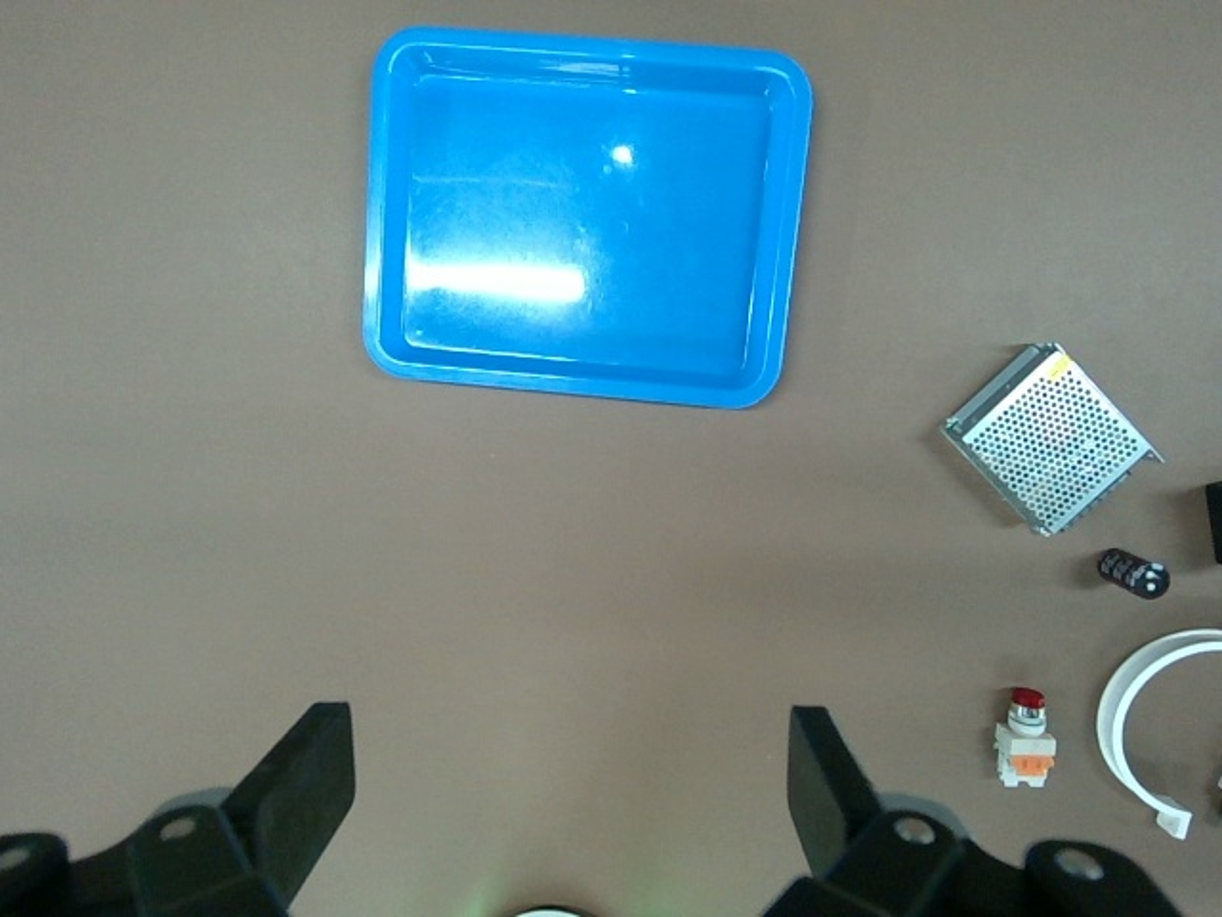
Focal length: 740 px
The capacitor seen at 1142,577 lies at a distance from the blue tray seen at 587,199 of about 525 mm.
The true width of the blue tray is 331 mm.
